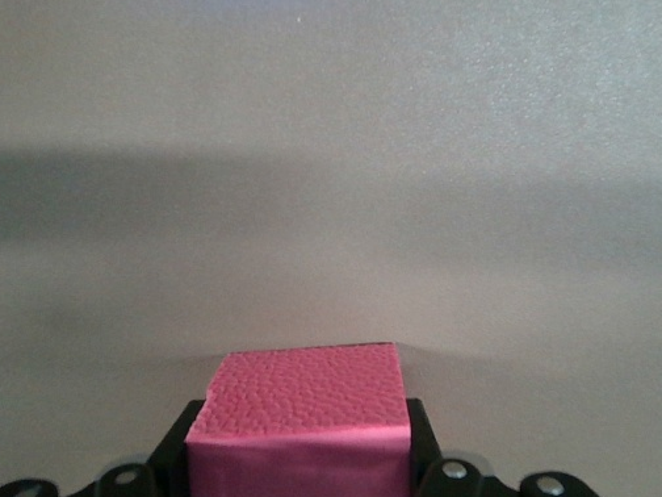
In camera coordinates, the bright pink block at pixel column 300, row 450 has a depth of 131 millimetres.
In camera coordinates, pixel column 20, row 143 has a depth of 165 millimetres.
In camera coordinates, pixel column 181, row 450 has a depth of 129 millimetres.
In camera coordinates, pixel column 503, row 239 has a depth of 171 millimetres.
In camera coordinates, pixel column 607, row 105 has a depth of 160 millimetres.
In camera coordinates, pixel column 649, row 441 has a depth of 189 millimetres.
